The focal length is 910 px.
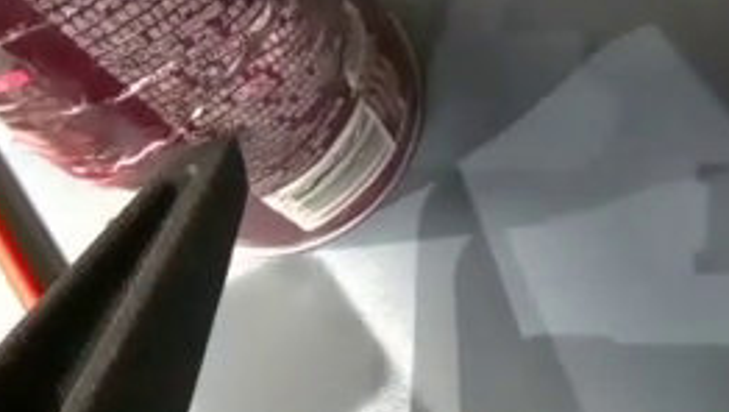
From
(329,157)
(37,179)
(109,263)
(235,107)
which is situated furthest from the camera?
(37,179)

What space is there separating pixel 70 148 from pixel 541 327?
105 mm

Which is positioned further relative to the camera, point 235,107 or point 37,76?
point 235,107

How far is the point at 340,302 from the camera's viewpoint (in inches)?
8.37

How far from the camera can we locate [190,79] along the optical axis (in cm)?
13.8

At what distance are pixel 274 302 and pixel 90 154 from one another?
79 millimetres

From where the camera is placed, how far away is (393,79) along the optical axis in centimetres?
19.8

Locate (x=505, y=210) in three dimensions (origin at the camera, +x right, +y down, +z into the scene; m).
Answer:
(0.033, 0.001, 0.208)

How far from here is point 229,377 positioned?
0.214m

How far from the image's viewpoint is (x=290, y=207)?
19.2cm

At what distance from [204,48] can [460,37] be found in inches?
3.91

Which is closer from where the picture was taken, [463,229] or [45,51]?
[45,51]

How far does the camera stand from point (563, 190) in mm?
206

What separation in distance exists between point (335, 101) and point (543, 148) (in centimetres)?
6.0

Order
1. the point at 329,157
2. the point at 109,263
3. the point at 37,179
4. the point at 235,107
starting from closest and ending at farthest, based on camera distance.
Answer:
the point at 109,263 < the point at 235,107 < the point at 329,157 < the point at 37,179

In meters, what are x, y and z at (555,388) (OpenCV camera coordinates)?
(0.042, 0.040, 0.196)

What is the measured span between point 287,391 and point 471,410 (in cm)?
4.1

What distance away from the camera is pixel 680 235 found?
198 millimetres

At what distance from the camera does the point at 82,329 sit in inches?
3.77

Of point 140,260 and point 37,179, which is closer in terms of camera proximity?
point 140,260

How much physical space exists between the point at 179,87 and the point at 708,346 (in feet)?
0.408

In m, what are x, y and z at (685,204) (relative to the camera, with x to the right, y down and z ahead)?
(0.073, 0.000, 0.200)

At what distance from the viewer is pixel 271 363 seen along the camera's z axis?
0.698 feet
